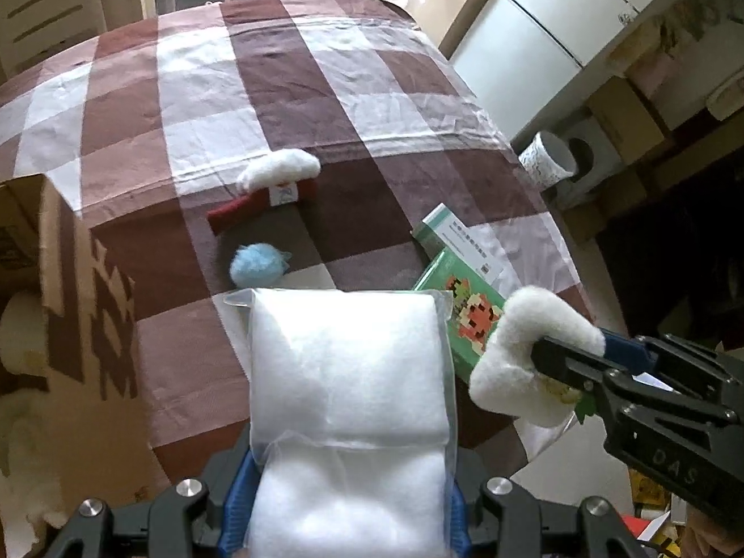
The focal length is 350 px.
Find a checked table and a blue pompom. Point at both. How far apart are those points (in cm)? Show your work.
Checked table: pixel (383, 131), depth ≈ 36.4 cm
Blue pompom: pixel (257, 265), depth ≈ 27.1 cm
Offset across the image ≈ 21.5 cm
Depth offset = 36.4 - 27.1 = 9.3 cm
Total distance = √(offset across the image² + depth offset²) = √(21.5² + 9.3²) = 23.4 cm
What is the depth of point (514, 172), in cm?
41.1
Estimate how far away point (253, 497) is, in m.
0.088
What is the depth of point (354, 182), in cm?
34.0
